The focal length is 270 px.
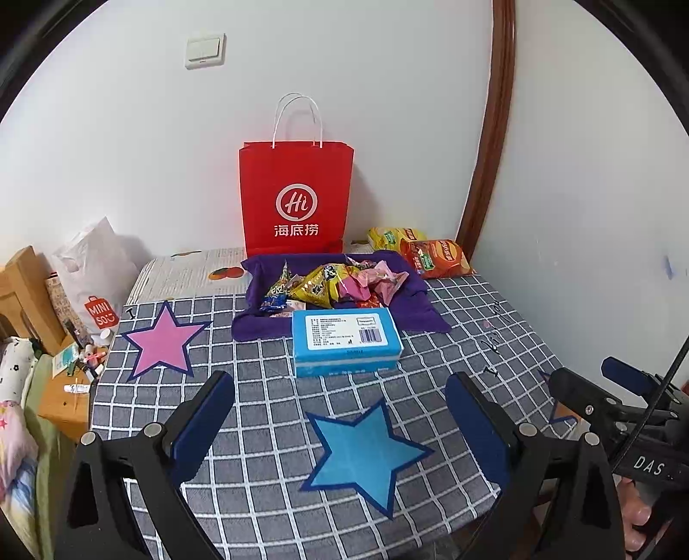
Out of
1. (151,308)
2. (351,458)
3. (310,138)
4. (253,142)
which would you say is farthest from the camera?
(310,138)

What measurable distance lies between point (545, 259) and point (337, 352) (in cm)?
62.5

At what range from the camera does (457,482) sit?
0.259m

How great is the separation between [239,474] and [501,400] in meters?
0.404

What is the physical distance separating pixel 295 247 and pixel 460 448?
0.507 meters

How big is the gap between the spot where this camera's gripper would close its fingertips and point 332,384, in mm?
261

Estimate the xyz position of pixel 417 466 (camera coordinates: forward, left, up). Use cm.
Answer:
(28.0, -10.0, -21.3)

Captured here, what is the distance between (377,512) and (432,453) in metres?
0.110

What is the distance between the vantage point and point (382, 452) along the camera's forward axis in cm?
29.5

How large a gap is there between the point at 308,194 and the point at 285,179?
58 millimetres

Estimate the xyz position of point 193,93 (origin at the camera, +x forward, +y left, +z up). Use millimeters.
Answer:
(379, 320, 451)

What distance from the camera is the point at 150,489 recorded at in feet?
0.135

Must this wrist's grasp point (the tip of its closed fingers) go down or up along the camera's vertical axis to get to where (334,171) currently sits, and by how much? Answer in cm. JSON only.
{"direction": "up", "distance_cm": 29.1}

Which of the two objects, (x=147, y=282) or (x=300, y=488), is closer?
(x=300, y=488)

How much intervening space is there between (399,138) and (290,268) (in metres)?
0.443

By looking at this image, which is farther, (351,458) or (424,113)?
(424,113)

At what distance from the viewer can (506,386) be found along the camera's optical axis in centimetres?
38.1

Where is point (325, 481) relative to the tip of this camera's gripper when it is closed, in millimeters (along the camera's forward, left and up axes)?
(128, 17, -179)

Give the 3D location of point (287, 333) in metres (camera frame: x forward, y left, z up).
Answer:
(0.434, 0.088, -0.057)

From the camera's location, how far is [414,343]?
45.5 centimetres

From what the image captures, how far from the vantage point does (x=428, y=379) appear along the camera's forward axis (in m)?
0.396

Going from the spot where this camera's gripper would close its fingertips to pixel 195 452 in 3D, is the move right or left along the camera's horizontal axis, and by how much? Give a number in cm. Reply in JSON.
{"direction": "left", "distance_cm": 5.0}

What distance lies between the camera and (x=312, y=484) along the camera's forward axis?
0.834ft

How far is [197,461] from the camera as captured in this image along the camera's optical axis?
70mm

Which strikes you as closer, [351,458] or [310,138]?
[351,458]

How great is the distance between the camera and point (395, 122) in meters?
0.558

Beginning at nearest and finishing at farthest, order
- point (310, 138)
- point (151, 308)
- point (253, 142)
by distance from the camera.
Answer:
point (151, 308)
point (253, 142)
point (310, 138)
